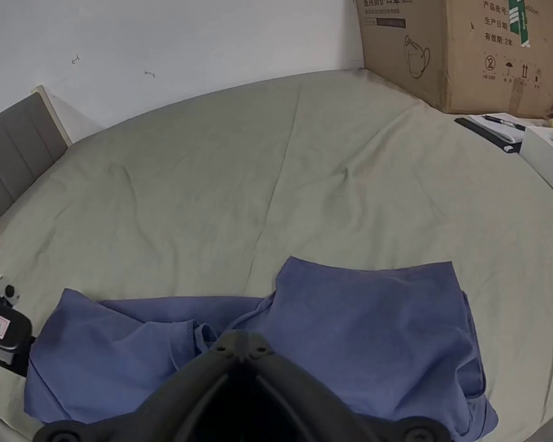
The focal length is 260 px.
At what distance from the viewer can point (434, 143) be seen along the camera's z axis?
1.359 feet

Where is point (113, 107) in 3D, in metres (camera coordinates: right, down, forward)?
(-0.753, -0.549, 0.980)

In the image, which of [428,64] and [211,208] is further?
[428,64]

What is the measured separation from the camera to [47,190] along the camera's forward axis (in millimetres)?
584

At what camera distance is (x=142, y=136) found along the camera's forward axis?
28.03 inches

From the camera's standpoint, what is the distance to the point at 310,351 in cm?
16.8

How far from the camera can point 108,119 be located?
1.011 meters

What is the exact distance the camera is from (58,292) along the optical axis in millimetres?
271

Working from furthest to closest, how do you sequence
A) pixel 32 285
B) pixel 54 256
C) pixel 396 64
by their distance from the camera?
pixel 396 64 > pixel 54 256 > pixel 32 285

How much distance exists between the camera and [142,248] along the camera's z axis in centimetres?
31.6

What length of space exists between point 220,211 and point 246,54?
0.885 m

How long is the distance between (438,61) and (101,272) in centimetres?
81.3

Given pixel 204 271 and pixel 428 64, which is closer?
pixel 204 271

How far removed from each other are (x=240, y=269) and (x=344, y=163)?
0.239 m

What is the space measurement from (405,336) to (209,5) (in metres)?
1.160

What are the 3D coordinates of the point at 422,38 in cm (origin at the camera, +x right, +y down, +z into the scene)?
(40.0, -46.8, 50.1)

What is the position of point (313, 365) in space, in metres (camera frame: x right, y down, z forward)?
(0.028, 0.099, 0.160)

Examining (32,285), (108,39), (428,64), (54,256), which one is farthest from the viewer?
(108,39)

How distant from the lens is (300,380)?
0.068 meters

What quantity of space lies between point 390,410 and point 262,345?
0.114m

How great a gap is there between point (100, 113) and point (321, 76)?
1.029 m

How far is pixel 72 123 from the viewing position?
979 mm

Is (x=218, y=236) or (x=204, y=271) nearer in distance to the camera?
(x=204, y=271)
